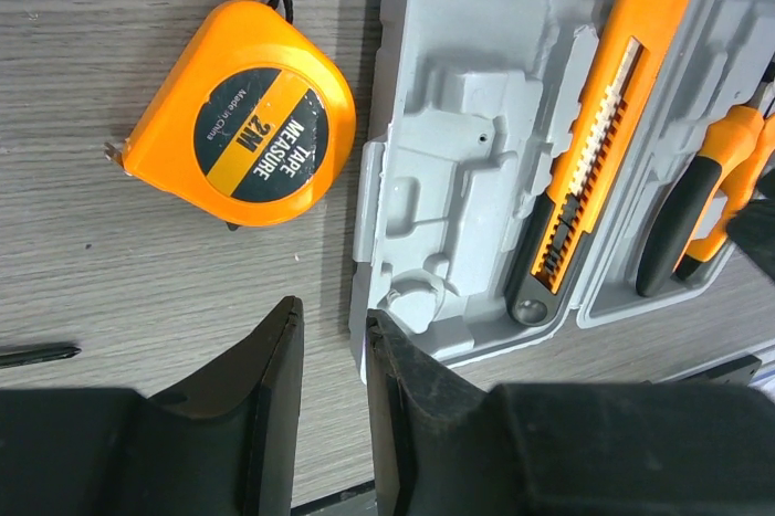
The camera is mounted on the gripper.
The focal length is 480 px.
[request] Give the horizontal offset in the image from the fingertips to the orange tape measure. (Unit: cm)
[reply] left: 2.5 cm
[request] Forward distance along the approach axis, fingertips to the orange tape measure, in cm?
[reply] 3.3 cm
